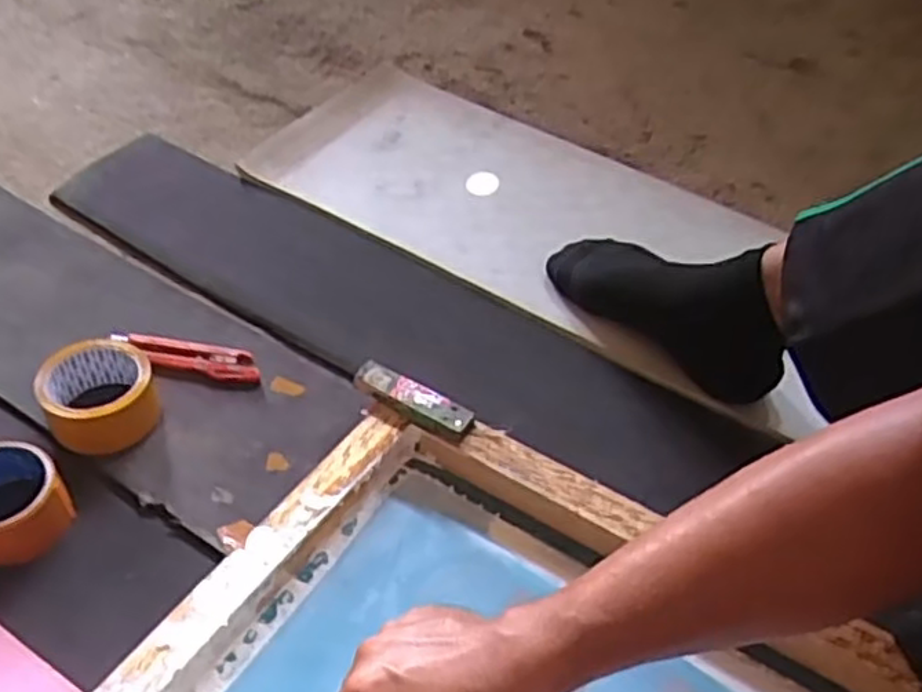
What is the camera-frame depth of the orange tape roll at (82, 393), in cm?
73.3
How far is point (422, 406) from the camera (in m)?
0.69
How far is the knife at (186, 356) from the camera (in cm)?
78.6
